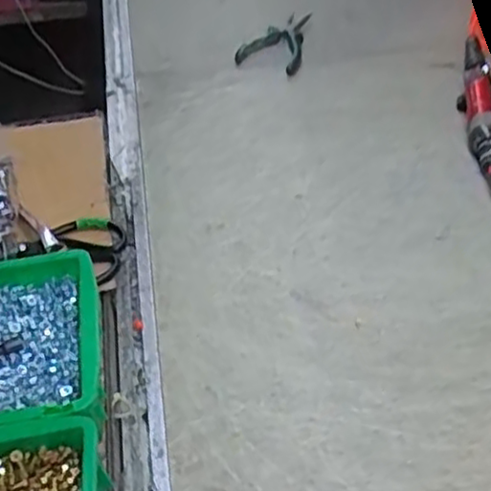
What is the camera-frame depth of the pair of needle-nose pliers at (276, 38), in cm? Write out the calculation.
Opposite edges: (235, 53), (302, 53)
True size across the view ≈ 9.9 cm
Size in pixels = 302 - 235 = 67 px
Focal length ≈ 680 px
Depth = focal length * true size / size in pixels = 680 * 9.9 / 67 = 100.5 cm
